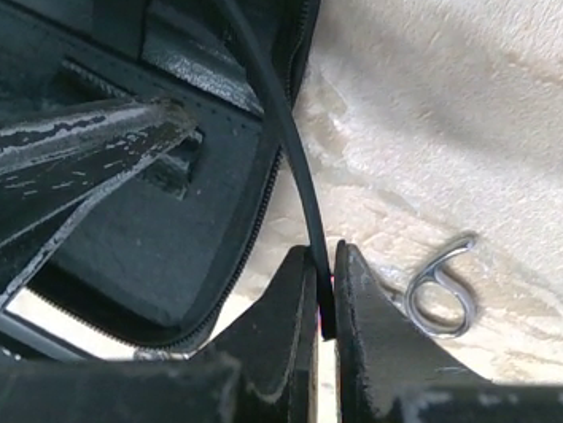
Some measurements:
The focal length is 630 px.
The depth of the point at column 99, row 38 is 19.7 centimetres.
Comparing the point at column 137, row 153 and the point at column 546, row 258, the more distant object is the point at column 546, row 258.
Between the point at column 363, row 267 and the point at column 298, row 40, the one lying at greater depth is the point at column 298, row 40.
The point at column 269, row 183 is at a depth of 19.0 centimetres.
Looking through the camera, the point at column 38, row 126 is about 10.6 centimetres away.
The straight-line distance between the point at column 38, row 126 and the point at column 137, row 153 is 1.9 centimetres.
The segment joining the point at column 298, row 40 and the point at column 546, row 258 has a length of 9.3 centimetres.
